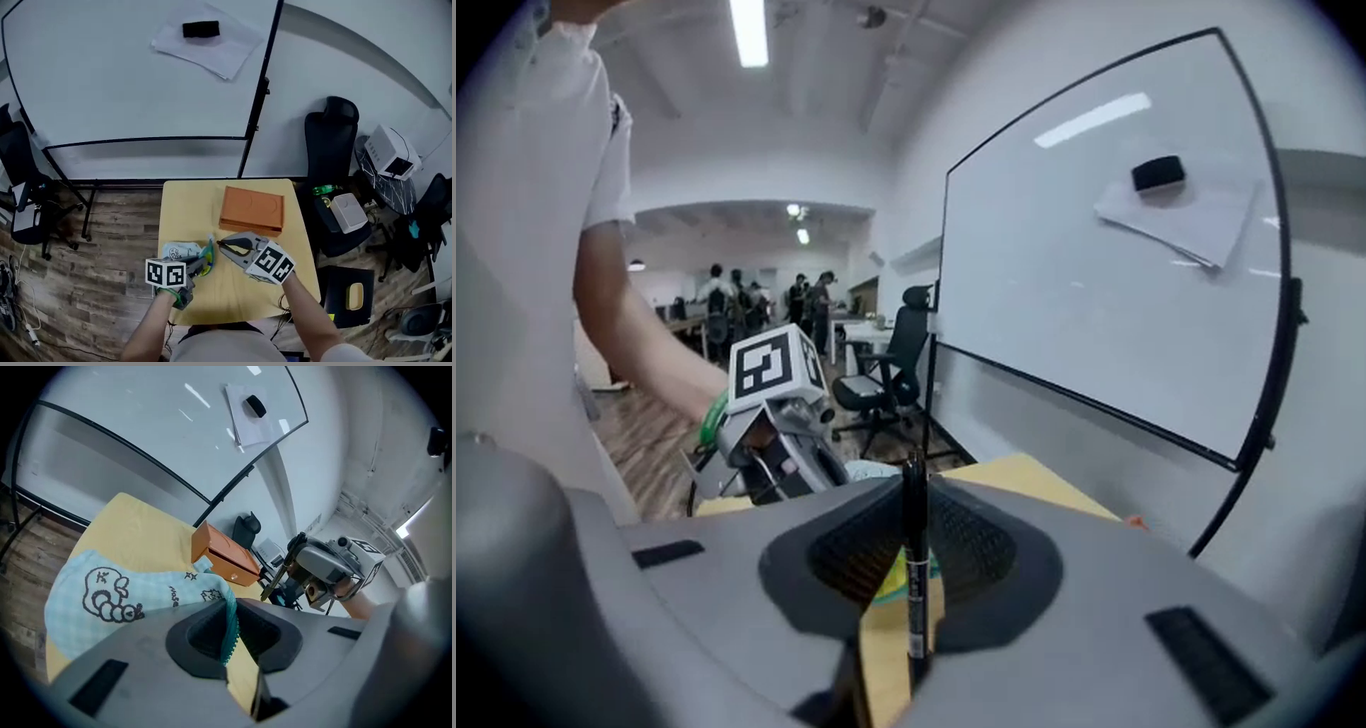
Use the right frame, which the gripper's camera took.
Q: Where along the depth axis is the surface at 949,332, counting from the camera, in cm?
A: Roughly 104.6 cm from the viewpoint.
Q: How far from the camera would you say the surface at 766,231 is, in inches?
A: Estimated at 134.8 in.
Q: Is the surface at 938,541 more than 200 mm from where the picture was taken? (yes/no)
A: no
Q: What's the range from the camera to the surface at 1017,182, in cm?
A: Close to 58.0 cm.
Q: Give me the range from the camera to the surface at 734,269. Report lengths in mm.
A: I'd say 3376 mm.
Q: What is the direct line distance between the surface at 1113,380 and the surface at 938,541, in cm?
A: They're about 51.9 cm apart.
